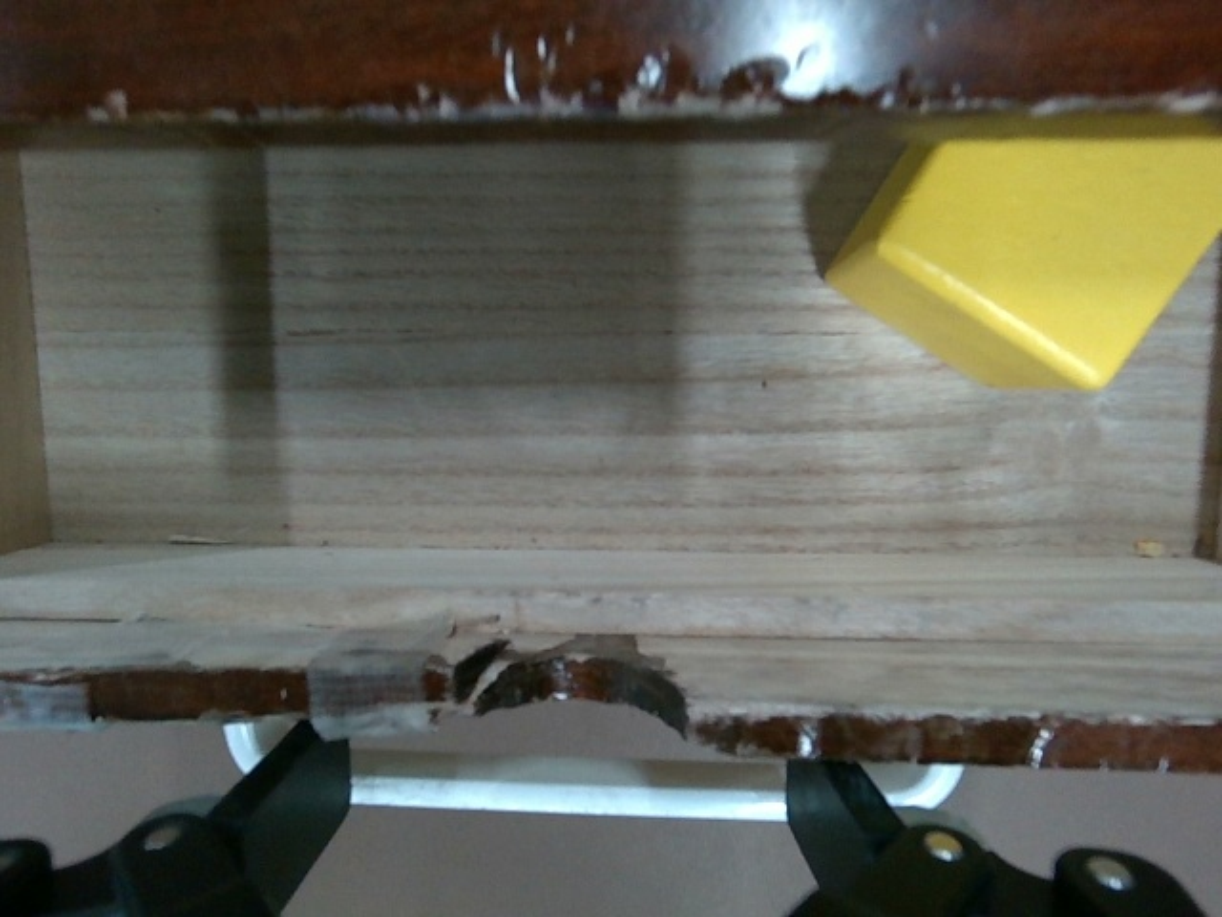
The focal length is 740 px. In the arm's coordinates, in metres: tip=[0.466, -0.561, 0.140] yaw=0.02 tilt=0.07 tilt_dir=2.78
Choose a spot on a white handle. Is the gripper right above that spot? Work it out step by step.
White handle: pixel (594, 784)
Where the gripper would land: (586, 693)
Offset right in the picture ≈ 0.004 m
Offset up in the picture ≈ -0.015 m
Picture right, in the arm's axes = (cos(yaw), sin(yaw)) = (cos(0.02), sin(0.02)) = (1.000, 0.020)
Picture up, in the arm's axes = (-sin(yaw), cos(yaw)) = (-0.020, 1.000)
Move = offset right × picture right + offset up × picture up = 0.004 × (1.000, 0.020) + (-0.015) × (-0.020, 1.000) = (0.004, -0.015) m
New position = tip + move = (0.466, -0.561) + (0.004, -0.015) = (0.470, -0.576) m
Distance to move = √(0.004² + (-0.015)²) = 0.016 m
Lined up (within 0.02 m)? 0.016 < 0.02, so yes
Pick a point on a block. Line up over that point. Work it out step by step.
Block: pixel (1022, 249)
Where the gripper would land: (586, 693)
Offset right in the picture ≈ 0.089 m
Offset up in the picture ≈ 0.102 m
Picture right, in the arm's axes = (cos(yaw), sin(yaw)) = (cos(0.02), sin(0.02)) = (1.000, 0.020)
Picture up, in the arm's axes = (-sin(yaw), cos(yaw)) = (-0.020, 1.000)
Move = offset right × picture right + offset up × picture up = 0.089 × (1.000, 0.020) + 0.102 × (-0.020, 1.000) = (0.087, 0.104) m
New position = tip + move = (0.466, -0.561) + (0.087, 0.104) = (0.553, -0.457) m
Distance to move = √(0.087² + 0.104²) = 0.136 m
Already lined up (within 0.02 m)? 0.136 ≥ 0.02, so no
